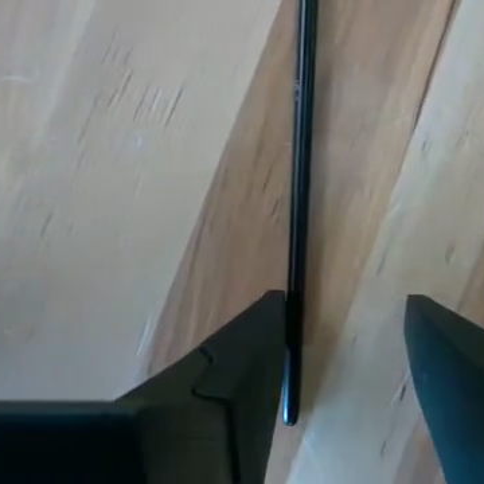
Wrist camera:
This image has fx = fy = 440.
Please state the horizontal and vertical adjustment that aligns the gripper's axis with the thin paintbrush at pixel [307, 46].
1) left by 0.010 metres; up by 0.065 metres 2) left by 0.010 metres; down by 0.065 metres
1
From where this photo was taken, how far away is the thin paintbrush at pixel [307, 46]?
1) 0.155 metres 2) 0.105 metres 3) 0.071 metres 4) 0.229 metres
2
